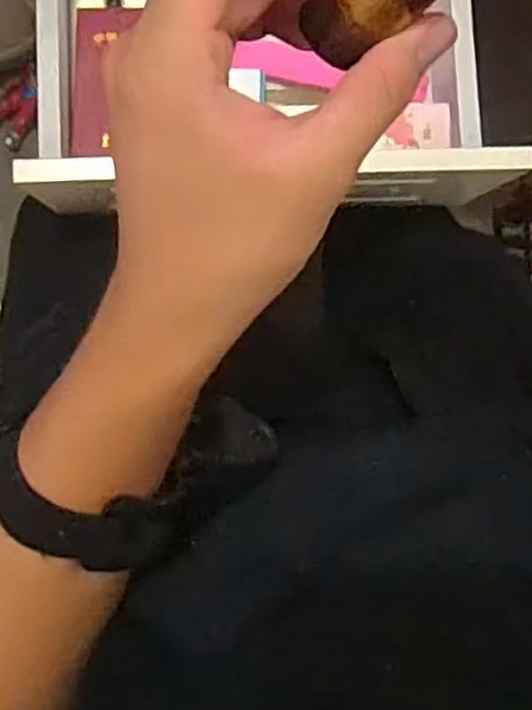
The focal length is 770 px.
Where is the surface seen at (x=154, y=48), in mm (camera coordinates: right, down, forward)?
(-30, -82, 195)

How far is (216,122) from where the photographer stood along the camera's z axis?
20.8 centimetres

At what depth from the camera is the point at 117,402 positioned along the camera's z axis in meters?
0.251

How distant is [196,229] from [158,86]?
43 millimetres

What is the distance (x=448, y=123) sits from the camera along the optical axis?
1.808ft

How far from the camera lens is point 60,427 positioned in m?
0.261

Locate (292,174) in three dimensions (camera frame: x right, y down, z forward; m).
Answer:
(0.008, -0.054, 0.220)

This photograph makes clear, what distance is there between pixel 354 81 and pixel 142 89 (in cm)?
6.1

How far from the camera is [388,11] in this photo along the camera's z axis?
0.695 feet

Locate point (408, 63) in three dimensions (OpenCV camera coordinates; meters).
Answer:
(0.042, -0.087, 0.218)

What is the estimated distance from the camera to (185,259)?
227mm

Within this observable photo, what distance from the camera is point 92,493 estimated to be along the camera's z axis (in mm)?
267

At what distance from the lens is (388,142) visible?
0.544 m

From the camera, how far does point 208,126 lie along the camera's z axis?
20.8 centimetres
